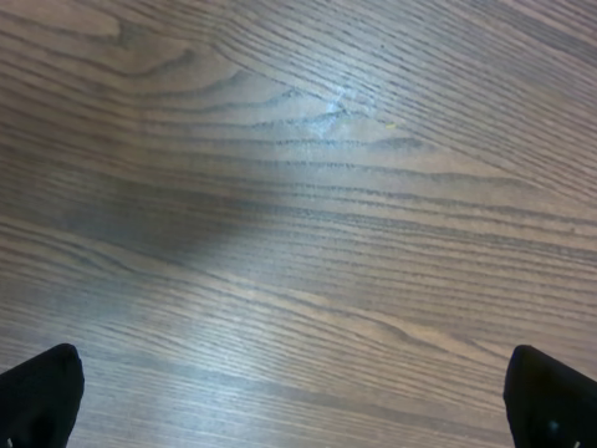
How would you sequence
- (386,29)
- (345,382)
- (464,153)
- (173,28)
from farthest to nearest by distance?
(345,382), (464,153), (386,29), (173,28)

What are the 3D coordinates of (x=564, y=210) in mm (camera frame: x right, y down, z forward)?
(191, -9, 292)

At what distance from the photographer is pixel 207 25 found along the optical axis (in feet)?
0.72

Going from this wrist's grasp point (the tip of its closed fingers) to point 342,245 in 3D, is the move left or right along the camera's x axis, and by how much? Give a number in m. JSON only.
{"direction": "right", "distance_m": 0.032}

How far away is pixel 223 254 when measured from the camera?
0.839 feet

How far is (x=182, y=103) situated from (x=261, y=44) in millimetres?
56

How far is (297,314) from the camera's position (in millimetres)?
277

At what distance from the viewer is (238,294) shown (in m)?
0.27

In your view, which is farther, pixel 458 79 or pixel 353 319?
pixel 353 319

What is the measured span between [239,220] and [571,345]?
0.29m

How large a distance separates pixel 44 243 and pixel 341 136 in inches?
7.47

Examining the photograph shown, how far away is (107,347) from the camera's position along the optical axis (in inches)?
10.20

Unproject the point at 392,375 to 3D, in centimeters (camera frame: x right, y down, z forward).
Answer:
(7.1, 11.4, 30.5)

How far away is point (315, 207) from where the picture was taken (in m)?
0.26

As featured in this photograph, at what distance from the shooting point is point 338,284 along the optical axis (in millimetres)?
276

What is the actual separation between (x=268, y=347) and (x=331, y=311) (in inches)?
1.99

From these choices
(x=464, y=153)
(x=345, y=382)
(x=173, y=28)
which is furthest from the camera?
(x=345, y=382)

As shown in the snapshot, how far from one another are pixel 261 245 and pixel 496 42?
19.3 centimetres

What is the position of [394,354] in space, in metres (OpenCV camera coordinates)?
(0.071, 0.096, 0.300)

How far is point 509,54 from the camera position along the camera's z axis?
254 mm

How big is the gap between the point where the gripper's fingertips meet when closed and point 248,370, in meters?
0.20

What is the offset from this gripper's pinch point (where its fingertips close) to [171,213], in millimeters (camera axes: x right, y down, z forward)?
(-74, -40, 148)

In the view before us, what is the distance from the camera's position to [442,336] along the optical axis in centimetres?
30.4

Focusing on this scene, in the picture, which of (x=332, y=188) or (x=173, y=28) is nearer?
(x=173, y=28)

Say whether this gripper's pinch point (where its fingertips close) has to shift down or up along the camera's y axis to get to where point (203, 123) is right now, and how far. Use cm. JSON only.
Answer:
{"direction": "up", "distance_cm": 9.2}

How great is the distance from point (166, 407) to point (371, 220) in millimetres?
192

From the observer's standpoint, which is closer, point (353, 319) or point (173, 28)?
point (173, 28)
